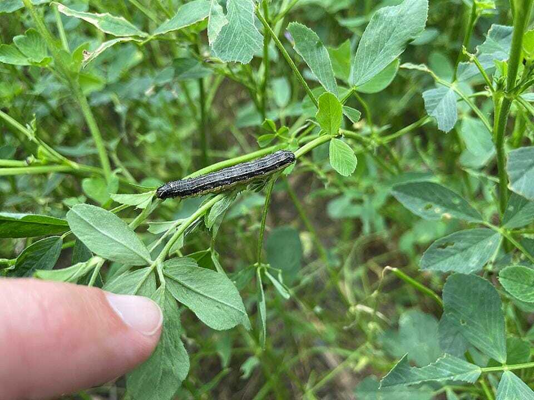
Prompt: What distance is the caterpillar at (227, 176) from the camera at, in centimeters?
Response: 16.6cm

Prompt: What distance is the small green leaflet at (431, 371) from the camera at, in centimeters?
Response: 17.1cm

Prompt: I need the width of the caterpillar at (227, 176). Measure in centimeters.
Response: 0.5cm

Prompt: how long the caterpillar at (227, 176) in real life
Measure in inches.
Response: 1.3in

